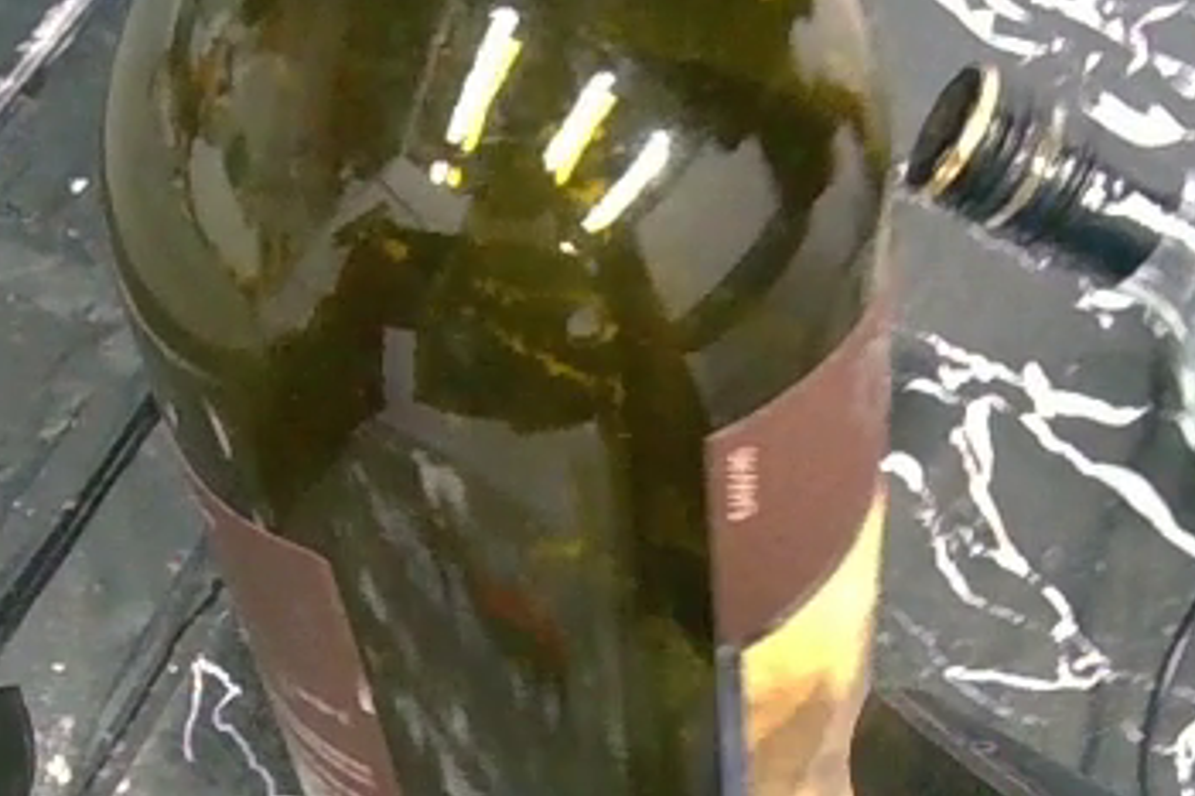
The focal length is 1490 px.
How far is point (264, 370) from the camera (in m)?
0.121
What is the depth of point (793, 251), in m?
0.118
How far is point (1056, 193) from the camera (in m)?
0.295
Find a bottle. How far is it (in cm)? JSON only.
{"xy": [500, 152], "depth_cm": 10.9}
